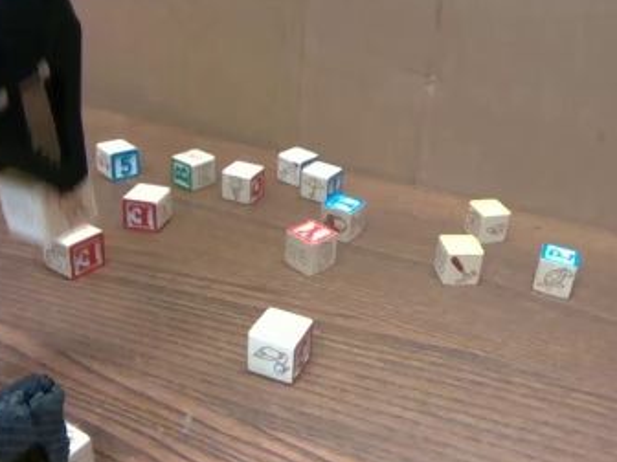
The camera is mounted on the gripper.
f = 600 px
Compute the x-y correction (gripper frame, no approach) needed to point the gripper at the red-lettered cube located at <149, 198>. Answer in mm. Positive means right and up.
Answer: [-193, -140]
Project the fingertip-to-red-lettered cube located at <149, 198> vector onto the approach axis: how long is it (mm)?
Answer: 373
